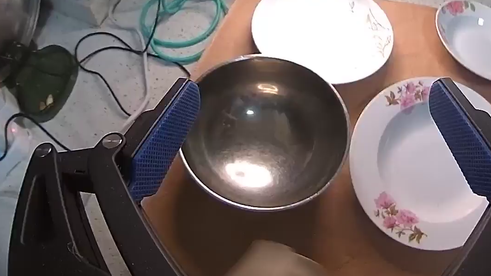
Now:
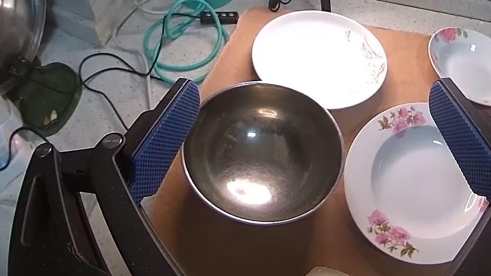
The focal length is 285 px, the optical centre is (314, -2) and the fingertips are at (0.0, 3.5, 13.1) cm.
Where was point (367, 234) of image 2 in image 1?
[374, 218]
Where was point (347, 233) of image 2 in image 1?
[353, 216]
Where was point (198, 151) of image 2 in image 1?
[195, 131]
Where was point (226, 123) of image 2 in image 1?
[224, 100]
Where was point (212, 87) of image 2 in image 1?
[209, 63]
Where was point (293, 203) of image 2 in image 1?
[295, 185]
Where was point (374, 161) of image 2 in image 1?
[381, 139]
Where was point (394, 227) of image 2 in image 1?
[402, 210]
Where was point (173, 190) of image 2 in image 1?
[170, 176]
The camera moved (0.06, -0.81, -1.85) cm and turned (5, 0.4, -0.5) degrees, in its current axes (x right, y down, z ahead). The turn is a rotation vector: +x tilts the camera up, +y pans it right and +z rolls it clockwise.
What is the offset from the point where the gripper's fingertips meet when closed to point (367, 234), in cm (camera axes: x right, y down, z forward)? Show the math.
Match in image 1: (374, 218)
Lens distortion: too large to triangulate
Estimated depth ≈ 18.8 cm
Right of the camera ≈ 4.8 cm
Down from the camera ≈ 21.4 cm
Offset = (right, down, depth) - fingertips = (4.8, 21.4, 18.8) - (0.0, 3.5, 13.1) = (4.8, 17.9, 5.7) cm
Between the fingers? no
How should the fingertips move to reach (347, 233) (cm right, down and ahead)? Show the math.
Match in image 1: (353, 216)
Lens distortion: too large to triangulate
Estimated depth ≈ 20.8 cm
Right of the camera ≈ 3.2 cm
Down from the camera ≈ 23.1 cm
Offset = (right, down, depth) - fingertips = (3.2, 23.1, 20.8) - (0.0, 3.5, 13.1) = (3.2, 19.6, 7.7) cm
Between the fingers? no
